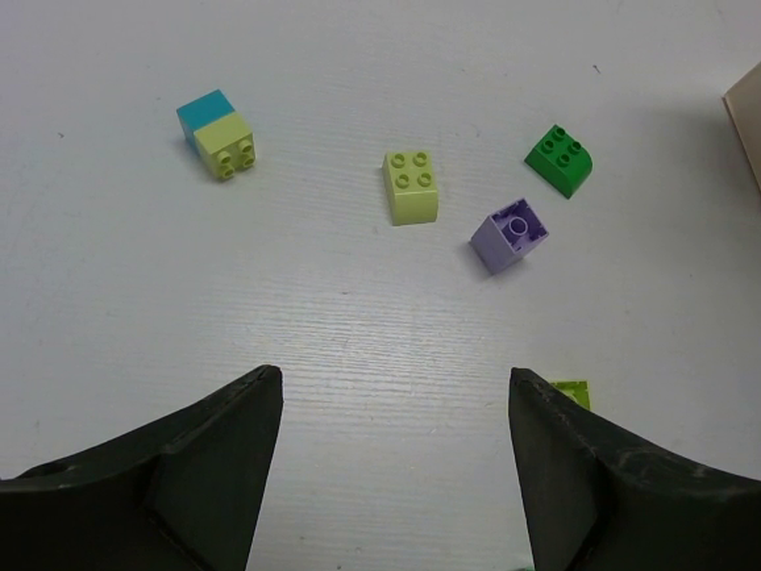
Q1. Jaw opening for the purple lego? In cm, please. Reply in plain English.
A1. Around 5 cm across.

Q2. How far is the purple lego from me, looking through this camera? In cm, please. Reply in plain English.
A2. That's 34 cm.

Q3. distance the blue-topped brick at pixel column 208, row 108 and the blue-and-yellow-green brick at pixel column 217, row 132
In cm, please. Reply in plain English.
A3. Around 2 cm.

